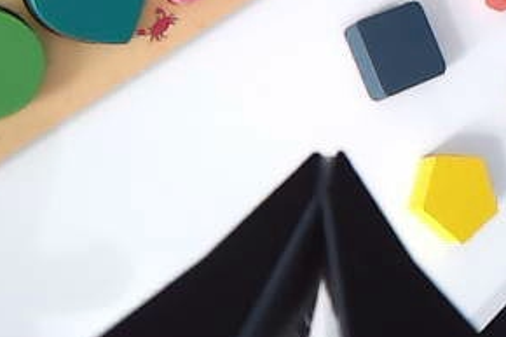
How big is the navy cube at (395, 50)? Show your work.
Physical span ~ 3.1 cm
Opposite edges: (380, 13), (410, 86)
Apparent span = sqrt((410 - 380)**2 + (86 - 13)**2) = 79 px
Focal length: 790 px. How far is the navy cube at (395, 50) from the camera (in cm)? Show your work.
Depth = focal length * physical span / apparent span = 790 * 3.1 / 79 = 31.0 cm
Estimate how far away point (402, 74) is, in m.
0.305
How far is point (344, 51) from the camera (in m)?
0.308
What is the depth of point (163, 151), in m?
0.269
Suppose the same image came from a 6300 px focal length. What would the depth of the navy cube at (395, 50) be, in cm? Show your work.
Depth = focal length * physical span / apparent span = 6300 * 3.1 / 79 = 247.2 cm
